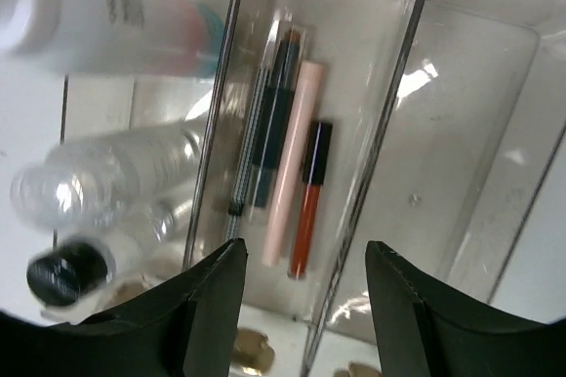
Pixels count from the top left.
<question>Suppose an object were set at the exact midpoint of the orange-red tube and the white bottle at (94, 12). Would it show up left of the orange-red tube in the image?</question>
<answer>Yes</answer>
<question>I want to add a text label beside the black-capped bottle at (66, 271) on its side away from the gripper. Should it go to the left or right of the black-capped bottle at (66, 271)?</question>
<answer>Left</answer>
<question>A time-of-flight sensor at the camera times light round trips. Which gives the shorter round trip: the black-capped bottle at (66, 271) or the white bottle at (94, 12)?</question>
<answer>The white bottle</answer>
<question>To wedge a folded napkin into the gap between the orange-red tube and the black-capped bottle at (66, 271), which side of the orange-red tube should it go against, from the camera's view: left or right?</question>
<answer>Left</answer>
